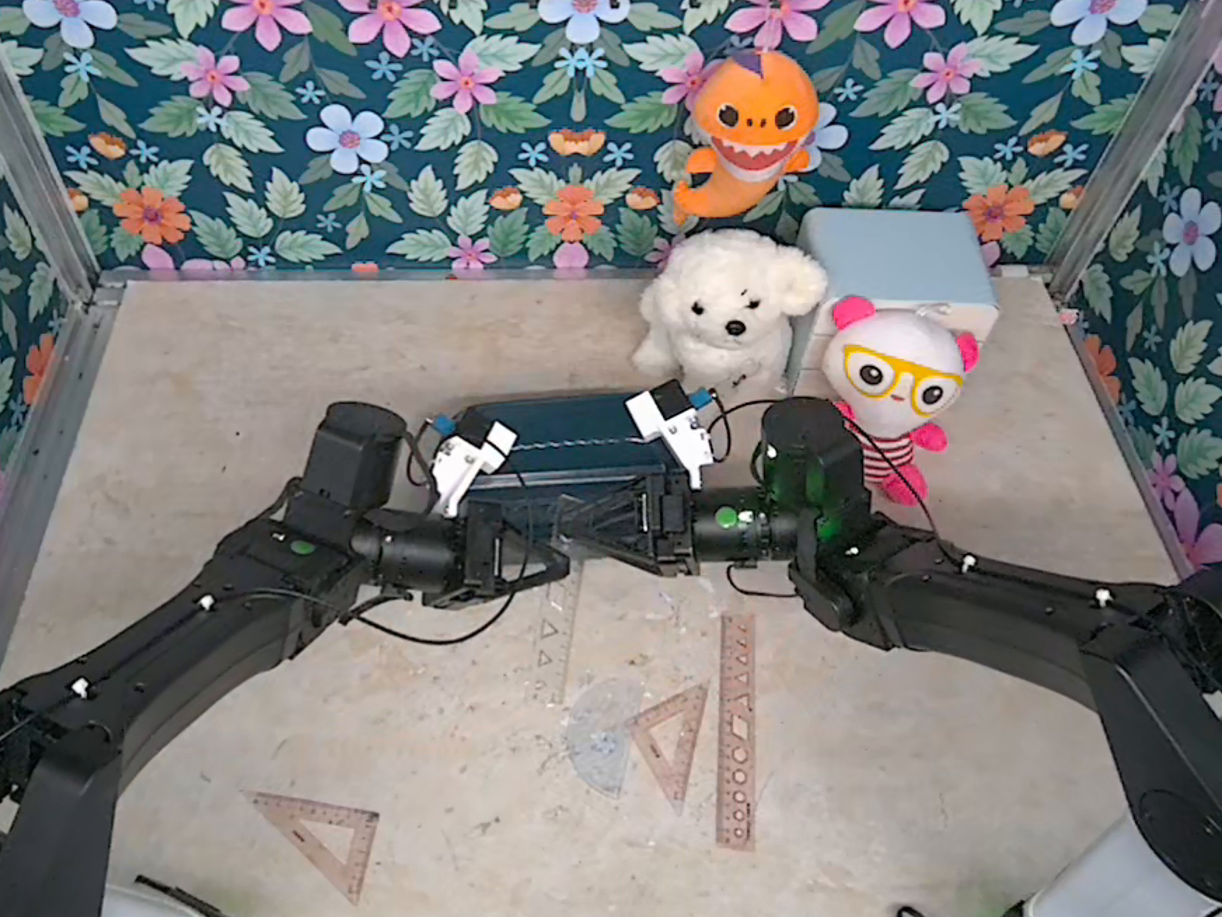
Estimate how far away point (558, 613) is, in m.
0.78
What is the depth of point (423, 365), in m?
1.15
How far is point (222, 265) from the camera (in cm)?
126.5
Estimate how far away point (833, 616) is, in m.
0.69
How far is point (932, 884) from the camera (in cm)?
81.2
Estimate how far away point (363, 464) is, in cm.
69.0
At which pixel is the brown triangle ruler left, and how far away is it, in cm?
(290, 815), 84.0 cm
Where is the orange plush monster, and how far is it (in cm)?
(757, 112), 98.7 cm
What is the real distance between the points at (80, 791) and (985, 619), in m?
0.48
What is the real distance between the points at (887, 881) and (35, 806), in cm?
66.8
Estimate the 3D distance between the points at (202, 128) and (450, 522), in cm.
59.3
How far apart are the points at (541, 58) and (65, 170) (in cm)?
54.8
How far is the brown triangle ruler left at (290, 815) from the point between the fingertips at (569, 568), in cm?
31.3
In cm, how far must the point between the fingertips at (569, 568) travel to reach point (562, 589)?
1.7
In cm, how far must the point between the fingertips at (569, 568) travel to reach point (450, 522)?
10.6
